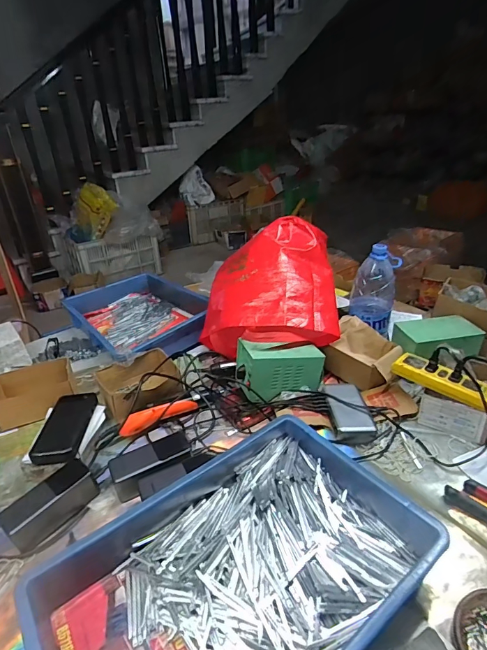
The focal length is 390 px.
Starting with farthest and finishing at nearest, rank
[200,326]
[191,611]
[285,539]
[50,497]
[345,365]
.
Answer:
[200,326] > [345,365] > [50,497] > [285,539] > [191,611]

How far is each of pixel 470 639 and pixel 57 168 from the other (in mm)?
2827

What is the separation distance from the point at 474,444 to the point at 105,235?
2.220 m

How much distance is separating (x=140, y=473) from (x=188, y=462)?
7.8 cm

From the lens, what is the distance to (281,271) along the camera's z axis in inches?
33.44

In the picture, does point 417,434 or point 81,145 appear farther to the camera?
point 81,145

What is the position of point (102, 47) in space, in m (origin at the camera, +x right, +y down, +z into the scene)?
(-0.842, -1.657, 2.354)

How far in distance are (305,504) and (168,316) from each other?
2.289ft

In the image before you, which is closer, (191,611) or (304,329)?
(191,611)

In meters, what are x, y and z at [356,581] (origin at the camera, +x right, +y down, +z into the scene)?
(0.135, 0.307, 0.470)

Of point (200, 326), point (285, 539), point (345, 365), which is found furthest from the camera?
point (200, 326)

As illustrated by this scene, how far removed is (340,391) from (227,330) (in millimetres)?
262

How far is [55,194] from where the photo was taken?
252.3 centimetres

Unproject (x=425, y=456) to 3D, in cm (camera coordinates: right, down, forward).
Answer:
(31.2, 22.4, 67.4)

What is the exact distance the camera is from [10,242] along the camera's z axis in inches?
96.83

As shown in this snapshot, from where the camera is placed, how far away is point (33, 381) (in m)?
0.800

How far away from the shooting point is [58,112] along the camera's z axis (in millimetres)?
2358

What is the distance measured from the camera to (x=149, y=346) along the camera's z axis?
904 mm

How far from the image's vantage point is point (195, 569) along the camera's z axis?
49.2 centimetres

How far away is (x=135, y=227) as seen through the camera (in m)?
2.426

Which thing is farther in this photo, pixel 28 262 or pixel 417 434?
pixel 28 262

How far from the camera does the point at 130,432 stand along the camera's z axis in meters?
0.724

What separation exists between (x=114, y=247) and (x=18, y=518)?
206.3 cm
